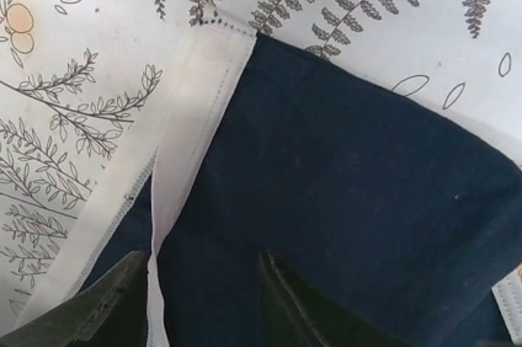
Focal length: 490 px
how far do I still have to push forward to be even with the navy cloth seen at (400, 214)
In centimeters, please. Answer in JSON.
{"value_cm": 1.1}

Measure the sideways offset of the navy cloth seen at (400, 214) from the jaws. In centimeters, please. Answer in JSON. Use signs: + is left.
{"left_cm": -6.1}

